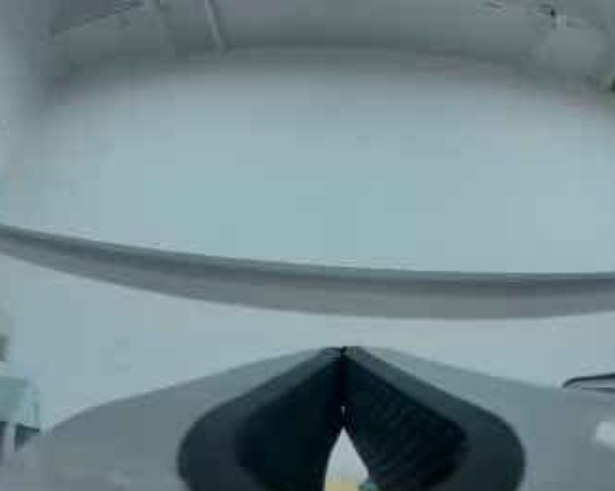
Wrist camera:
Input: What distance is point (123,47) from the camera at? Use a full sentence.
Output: Point (123,47) has a depth from the camera of 1.771 m.
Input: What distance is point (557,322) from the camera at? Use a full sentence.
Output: Point (557,322) has a depth from the camera of 0.997 m.
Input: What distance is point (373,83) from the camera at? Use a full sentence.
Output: Point (373,83) has a depth from the camera of 1.443 m.
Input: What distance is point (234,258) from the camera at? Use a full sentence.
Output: Point (234,258) has a depth from the camera of 1.105 m.
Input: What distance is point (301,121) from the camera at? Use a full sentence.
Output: Point (301,121) has a depth from the camera of 1.357 m.
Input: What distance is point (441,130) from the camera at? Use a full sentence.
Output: Point (441,130) has a depth from the camera of 1.263 m.
